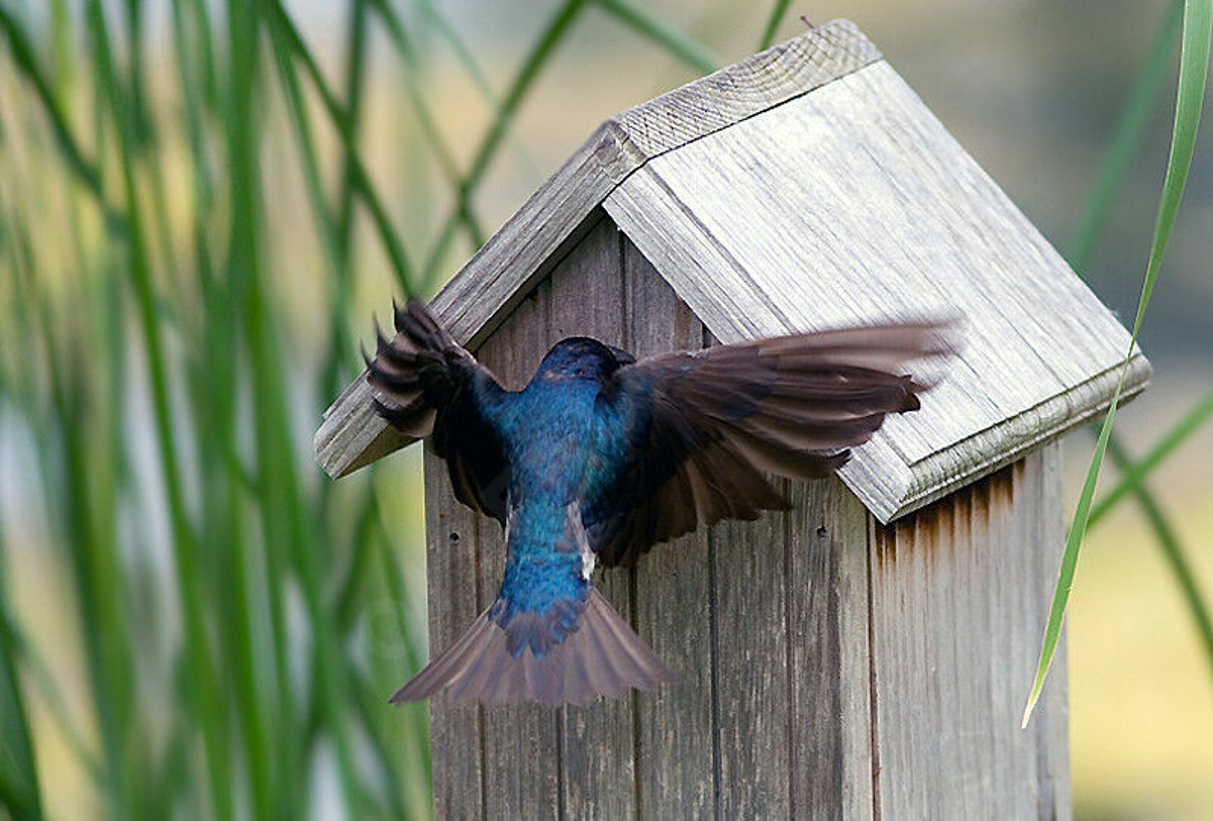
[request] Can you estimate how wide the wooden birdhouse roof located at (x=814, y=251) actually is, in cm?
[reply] ~21.1cm
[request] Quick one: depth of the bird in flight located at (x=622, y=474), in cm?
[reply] ~93.9cm
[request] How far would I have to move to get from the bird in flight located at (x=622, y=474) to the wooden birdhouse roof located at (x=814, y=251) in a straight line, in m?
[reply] ~0.103m
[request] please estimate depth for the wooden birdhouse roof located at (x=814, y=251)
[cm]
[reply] ~96.4cm
